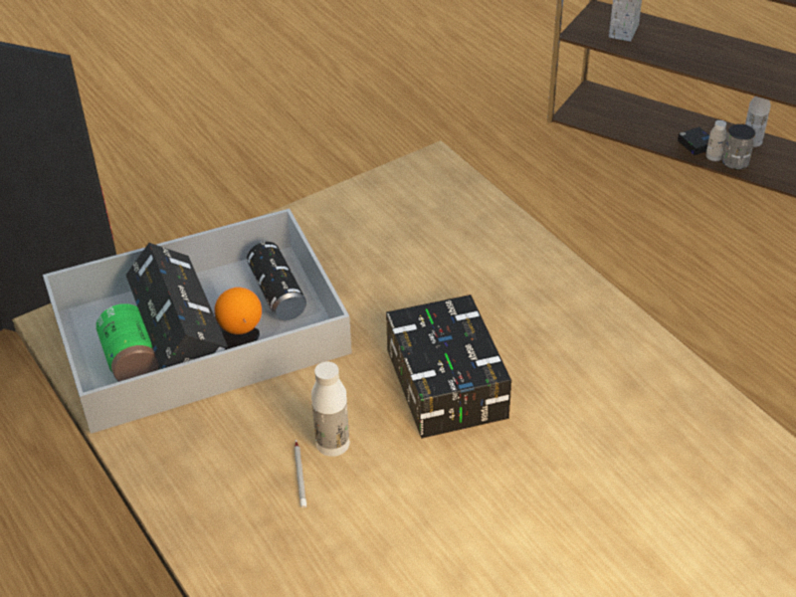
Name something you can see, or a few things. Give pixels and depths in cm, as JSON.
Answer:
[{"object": "jar", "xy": [125, 342], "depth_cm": 167.9}, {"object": "bottle", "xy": [329, 411], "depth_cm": 155.9}]

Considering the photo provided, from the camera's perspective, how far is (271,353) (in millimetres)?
1694

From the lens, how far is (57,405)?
2836 mm

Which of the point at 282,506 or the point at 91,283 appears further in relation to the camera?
the point at 91,283

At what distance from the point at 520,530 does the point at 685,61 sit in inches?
83.81

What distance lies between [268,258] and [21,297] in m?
1.289

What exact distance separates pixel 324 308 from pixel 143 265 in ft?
0.894

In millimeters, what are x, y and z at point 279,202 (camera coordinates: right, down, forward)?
(-329, -265, 3370)

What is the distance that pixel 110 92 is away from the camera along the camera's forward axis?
12.405 ft

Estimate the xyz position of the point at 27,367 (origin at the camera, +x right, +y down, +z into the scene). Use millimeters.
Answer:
(-890, 166, 2926)

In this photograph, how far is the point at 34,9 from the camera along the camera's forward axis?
415.5 centimetres

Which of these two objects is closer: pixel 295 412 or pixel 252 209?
pixel 295 412

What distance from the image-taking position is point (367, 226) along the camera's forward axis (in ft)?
6.446

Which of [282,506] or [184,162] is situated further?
[184,162]

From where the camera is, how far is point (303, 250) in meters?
1.843

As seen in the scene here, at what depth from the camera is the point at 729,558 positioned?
1493mm

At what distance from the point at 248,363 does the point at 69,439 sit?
4.006 feet

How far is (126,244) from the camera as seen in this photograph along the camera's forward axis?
10.667ft
